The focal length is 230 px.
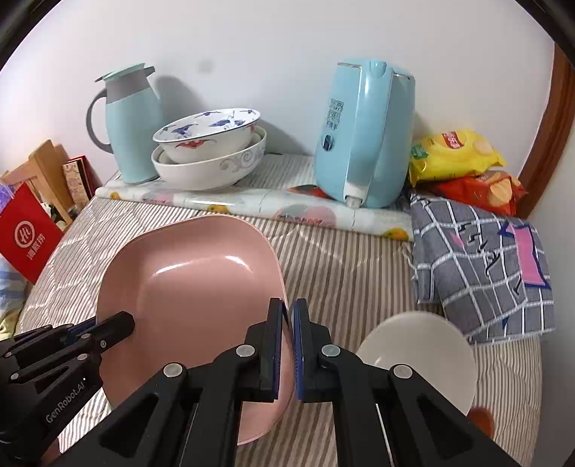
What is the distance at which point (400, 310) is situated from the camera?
228 mm

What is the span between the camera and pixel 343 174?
29.2cm

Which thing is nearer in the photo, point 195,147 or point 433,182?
point 195,147

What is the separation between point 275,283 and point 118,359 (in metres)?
0.131

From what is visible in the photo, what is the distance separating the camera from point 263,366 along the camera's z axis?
0.225 feet

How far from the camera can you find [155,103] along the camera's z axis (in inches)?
13.35

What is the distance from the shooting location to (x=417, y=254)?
24.4 cm

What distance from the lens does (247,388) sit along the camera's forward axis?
6.1cm

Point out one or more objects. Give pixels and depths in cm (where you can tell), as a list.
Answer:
- fruit-print mat (245, 200): 31.3 cm
- grey checked cloth (479, 261): 21.3 cm
- white bowl (418, 351): 16.6 cm
- red bag (22, 235)
- light blue kettle (362, 132): 19.9 cm

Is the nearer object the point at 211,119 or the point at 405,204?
the point at 405,204

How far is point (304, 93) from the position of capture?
360 mm

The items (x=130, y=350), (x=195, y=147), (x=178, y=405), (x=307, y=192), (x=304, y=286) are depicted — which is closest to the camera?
(x=178, y=405)

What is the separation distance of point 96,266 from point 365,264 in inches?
15.59

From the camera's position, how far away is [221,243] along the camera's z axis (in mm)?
165

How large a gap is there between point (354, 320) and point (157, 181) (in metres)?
0.412

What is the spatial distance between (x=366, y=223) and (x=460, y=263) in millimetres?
128

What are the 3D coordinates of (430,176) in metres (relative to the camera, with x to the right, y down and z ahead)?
(0.220, -0.090, 0.304)

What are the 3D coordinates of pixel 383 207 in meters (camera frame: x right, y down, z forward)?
(0.141, -0.039, 0.321)
